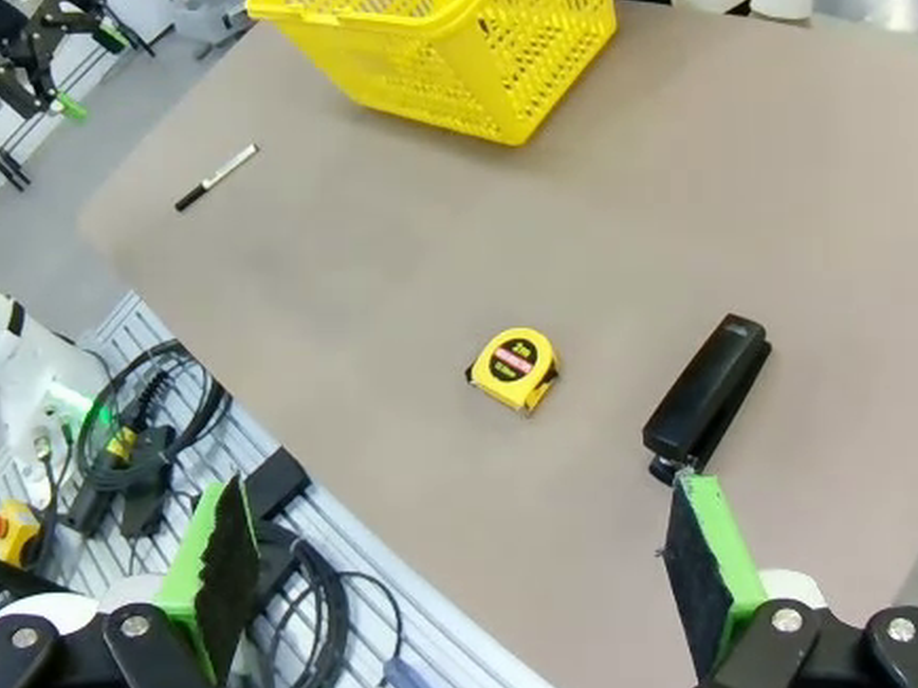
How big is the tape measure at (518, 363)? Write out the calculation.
True size ≈ 6.1 cm
Edge pixels: (494, 399), (540, 333)
Size in pixels = sqrt((540 - 494)^2 + (399 - 333)^2) = 80 px
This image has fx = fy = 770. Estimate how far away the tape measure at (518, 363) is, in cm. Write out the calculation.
Distance from the camera = focal length * true size / size in pixels = 770 * 6.1 / 80 = 58.7 cm
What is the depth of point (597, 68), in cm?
76.6
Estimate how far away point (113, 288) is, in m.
2.717
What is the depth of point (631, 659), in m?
0.419
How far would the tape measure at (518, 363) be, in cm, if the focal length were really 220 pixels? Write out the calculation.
Distance from the camera = focal length * true size / size in pixels = 220 * 6.1 / 80 = 16.8 cm
